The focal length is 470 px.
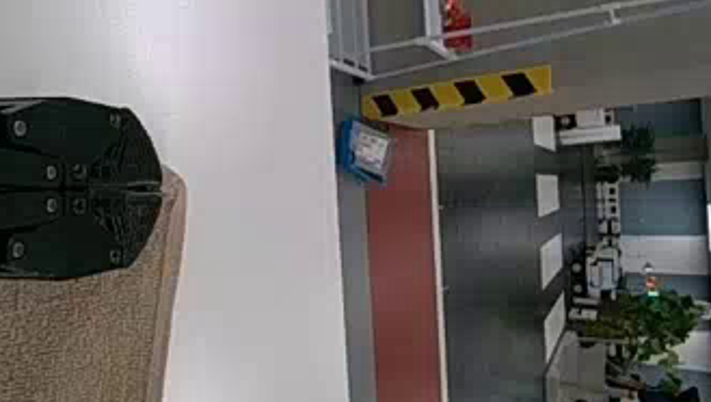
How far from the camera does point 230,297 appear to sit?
1.013 feet

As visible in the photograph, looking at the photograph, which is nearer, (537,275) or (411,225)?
(411,225)

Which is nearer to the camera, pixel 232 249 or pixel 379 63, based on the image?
pixel 232 249

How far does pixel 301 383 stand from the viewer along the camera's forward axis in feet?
1.228

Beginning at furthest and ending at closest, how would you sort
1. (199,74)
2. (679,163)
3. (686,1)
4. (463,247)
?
(679,163) → (463,247) → (686,1) → (199,74)

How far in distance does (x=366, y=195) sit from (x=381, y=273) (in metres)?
0.395

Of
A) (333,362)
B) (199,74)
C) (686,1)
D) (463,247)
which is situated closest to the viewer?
(199,74)

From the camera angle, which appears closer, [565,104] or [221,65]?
[221,65]

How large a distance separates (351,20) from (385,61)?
0.752ft

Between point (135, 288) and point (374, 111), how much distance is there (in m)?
1.958

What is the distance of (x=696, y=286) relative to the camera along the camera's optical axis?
1228.4 cm

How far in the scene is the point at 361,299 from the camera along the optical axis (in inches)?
82.62

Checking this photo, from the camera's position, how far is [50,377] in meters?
0.205

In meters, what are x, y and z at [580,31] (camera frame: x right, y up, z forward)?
(0.740, 0.563, 1.588)

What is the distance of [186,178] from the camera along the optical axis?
28.0cm

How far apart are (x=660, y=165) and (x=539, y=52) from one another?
41.873 ft

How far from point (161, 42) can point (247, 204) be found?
0.120 metres

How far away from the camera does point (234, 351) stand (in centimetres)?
31.1

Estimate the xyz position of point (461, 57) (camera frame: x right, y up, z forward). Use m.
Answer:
(0.405, 0.556, 1.830)

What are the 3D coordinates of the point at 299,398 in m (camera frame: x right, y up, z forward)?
(-0.045, -0.156, 0.370)

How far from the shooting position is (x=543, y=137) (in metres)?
6.802

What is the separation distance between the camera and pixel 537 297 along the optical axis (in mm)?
5781

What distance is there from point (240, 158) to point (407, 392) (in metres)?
2.439
